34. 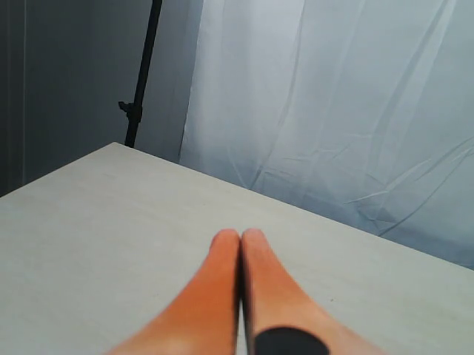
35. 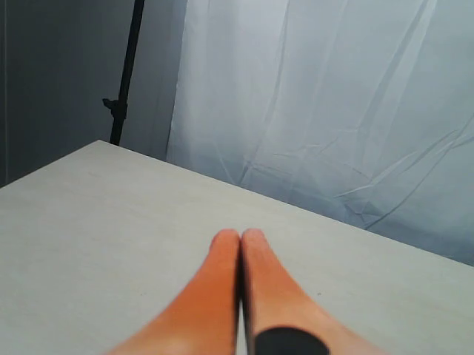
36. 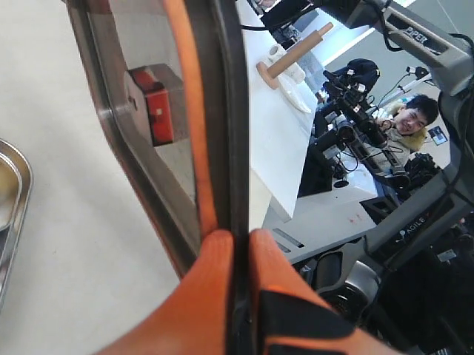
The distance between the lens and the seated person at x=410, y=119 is 148.2 cm.
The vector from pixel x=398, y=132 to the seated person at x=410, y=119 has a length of 6.5 cm.
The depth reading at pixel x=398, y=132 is 150.5 cm.
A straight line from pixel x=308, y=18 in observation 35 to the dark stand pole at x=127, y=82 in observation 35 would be 38.3 cm long.
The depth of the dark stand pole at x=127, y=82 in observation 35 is 76.1 cm.
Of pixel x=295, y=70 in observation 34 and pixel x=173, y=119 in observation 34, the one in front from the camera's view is pixel x=295, y=70 in observation 34.
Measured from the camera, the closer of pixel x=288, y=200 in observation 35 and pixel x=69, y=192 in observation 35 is pixel x=69, y=192 in observation 35.
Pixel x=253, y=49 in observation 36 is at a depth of 163.7 cm.
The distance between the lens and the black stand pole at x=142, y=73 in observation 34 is 76.2 cm.
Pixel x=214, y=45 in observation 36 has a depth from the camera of 9.6 cm.
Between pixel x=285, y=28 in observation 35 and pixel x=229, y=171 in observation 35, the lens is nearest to pixel x=285, y=28 in observation 35.
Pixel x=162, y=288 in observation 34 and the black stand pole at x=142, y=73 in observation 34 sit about 47.5 cm from each other.
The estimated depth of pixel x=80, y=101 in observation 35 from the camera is 96.5 cm.
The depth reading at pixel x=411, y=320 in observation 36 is 167.3 cm.
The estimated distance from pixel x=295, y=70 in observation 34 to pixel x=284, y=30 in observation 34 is 7.3 cm.
